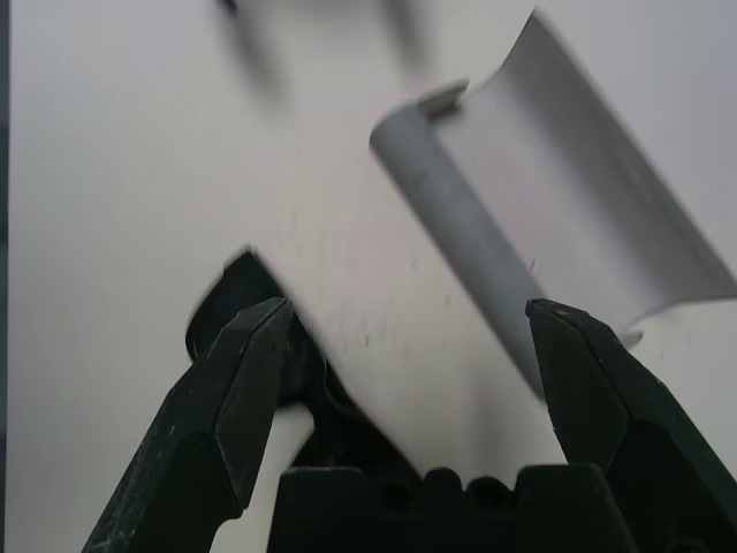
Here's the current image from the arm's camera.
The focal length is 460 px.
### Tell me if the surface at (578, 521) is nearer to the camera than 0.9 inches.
No.

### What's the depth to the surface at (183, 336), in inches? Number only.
7.8

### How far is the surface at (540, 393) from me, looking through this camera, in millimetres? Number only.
224

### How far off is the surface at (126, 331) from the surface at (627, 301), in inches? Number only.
9.7

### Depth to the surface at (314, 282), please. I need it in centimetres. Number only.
21.4

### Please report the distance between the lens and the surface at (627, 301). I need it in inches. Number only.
9.5

